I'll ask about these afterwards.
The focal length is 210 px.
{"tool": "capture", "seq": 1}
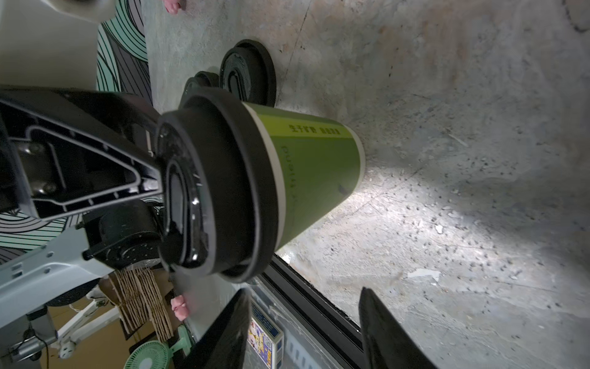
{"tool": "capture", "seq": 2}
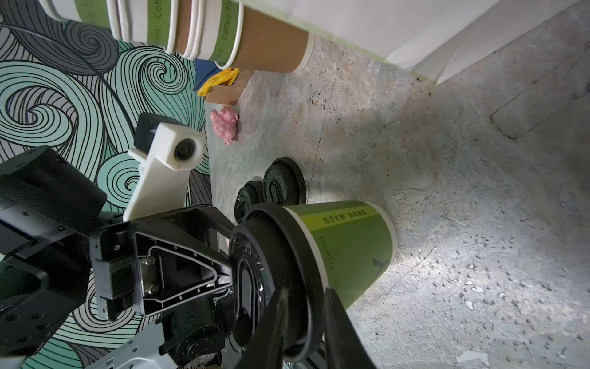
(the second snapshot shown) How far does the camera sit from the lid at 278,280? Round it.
4 inches
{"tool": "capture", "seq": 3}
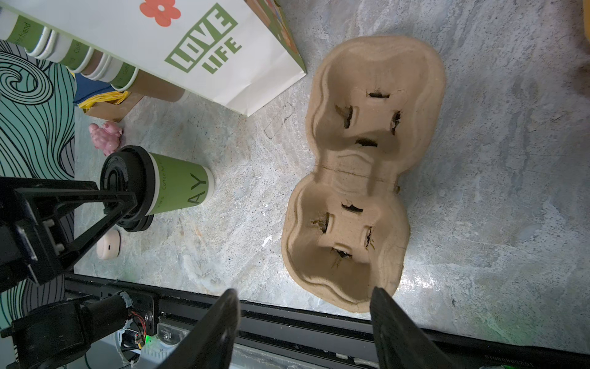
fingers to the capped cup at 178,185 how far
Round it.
10 inches
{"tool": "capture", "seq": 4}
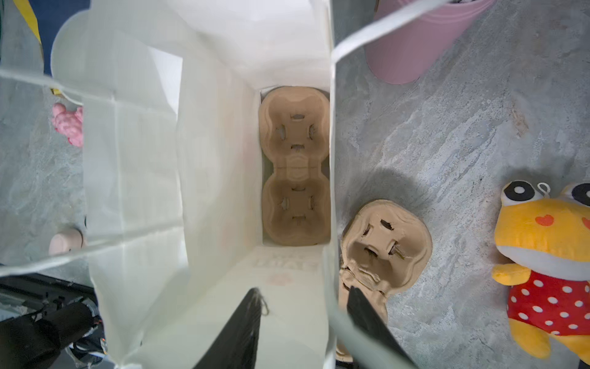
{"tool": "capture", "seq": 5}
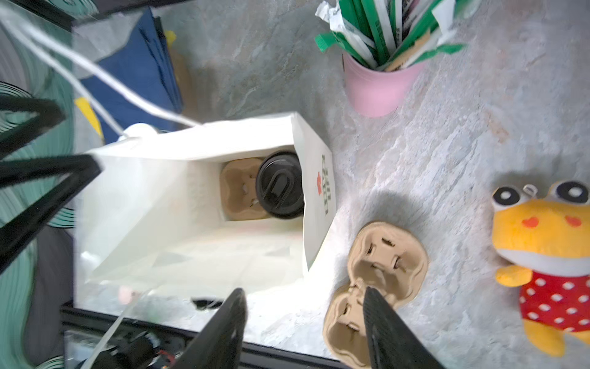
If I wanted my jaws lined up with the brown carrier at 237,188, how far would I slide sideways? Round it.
5 inches left
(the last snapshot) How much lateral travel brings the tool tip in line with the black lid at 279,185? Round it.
1 inch left
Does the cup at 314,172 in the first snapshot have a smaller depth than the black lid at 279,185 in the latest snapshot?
Yes
